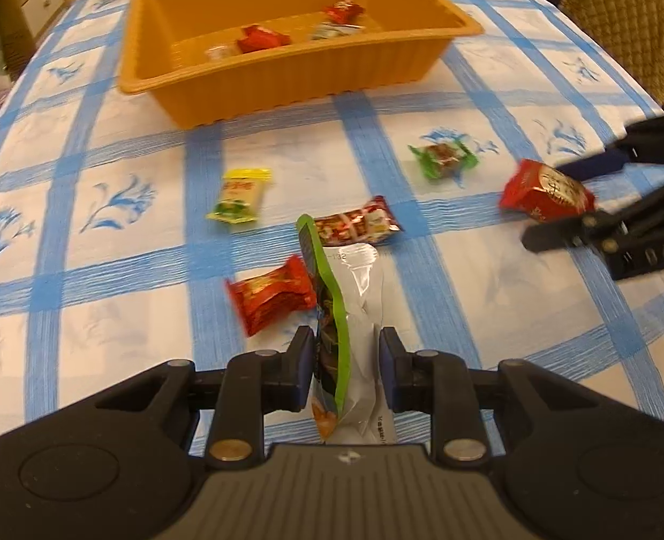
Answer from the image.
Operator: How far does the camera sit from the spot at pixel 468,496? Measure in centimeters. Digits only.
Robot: 5.0
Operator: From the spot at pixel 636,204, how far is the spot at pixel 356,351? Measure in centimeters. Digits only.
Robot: 14.5
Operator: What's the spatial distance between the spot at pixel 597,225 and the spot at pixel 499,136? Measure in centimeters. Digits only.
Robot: 15.2
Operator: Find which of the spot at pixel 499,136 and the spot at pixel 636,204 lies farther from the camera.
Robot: spot at pixel 499,136
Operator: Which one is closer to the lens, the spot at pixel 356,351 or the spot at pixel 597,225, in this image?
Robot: spot at pixel 356,351
